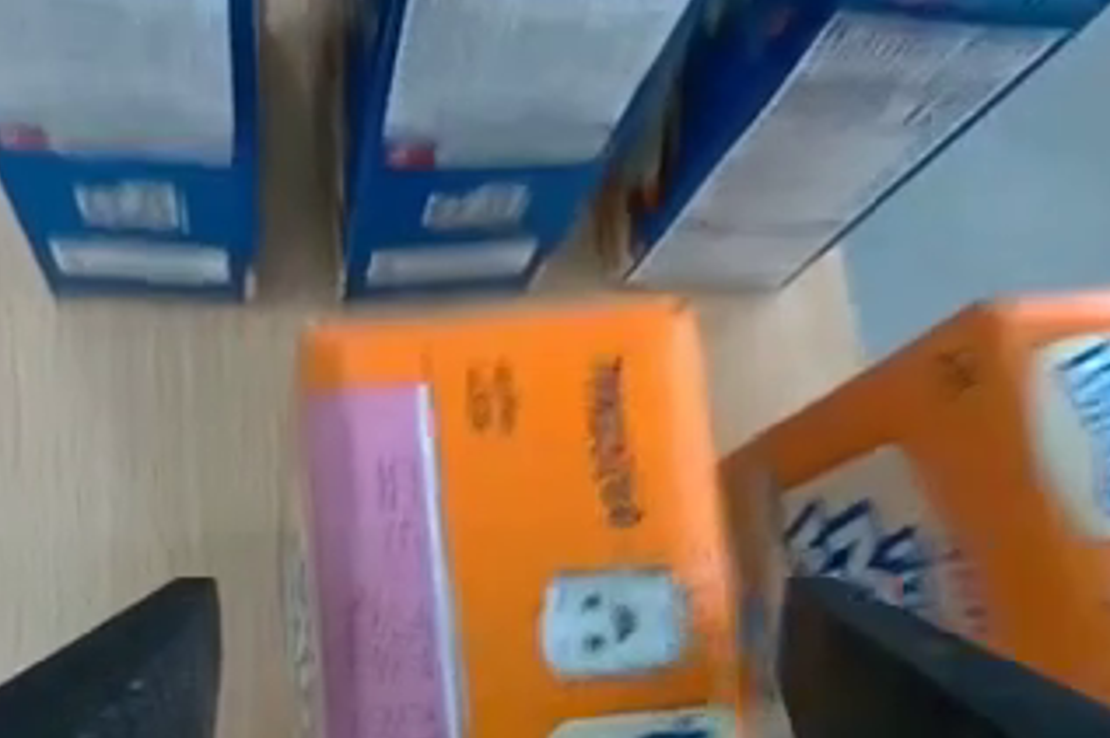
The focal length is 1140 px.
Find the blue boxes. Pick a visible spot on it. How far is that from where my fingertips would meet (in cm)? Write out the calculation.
Where the fingertips would meet: at (534, 642), depth ≈ 10.9 cm
Blue boxes: at (463, 33), depth ≈ 14.8 cm
Forward = object depth - fingertip depth = 14.8 - 10.9 = 3.9 cm
Right of the fingertips ≈ -0.5 cm
Down from the fingertips ≈ -7.3 cm
Distance = sqrt(forward^2 + right^2 + down^2) = sqrt(3.9^2 + (-0.5)^2 + (-7.3)^2) = 8.3 cm
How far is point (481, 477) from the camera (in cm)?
10.6
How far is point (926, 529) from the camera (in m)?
0.142
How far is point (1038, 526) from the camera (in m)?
0.123
